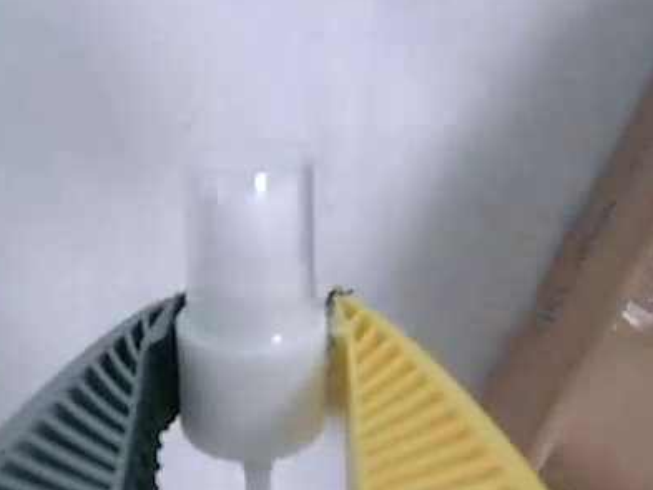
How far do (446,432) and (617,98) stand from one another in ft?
0.440

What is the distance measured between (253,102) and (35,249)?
7.0 centimetres

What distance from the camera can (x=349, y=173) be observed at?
0.653 ft

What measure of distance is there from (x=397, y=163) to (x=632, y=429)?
0.091 m

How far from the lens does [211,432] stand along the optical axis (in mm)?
117

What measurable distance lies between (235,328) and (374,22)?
0.366ft

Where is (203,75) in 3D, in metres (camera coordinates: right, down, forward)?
(-0.032, -0.044, 0.193)

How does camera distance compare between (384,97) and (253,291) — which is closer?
(253,291)

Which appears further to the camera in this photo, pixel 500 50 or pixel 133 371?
pixel 500 50

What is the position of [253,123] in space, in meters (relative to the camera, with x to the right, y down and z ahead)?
(-0.019, -0.032, 0.196)

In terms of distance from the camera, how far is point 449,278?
0.666 feet

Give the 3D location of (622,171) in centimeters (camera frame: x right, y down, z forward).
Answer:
(7.4, -1.9, 19.7)

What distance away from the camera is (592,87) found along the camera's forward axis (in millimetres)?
202

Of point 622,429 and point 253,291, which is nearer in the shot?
point 253,291

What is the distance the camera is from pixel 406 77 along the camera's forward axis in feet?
0.649

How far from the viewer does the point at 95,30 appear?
19.0 centimetres

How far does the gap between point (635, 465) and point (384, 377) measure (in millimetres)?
124

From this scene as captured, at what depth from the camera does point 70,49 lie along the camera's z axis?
0.623ft

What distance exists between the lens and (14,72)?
189 millimetres

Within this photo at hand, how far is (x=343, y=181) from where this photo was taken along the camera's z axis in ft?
0.653

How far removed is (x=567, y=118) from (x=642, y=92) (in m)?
0.021
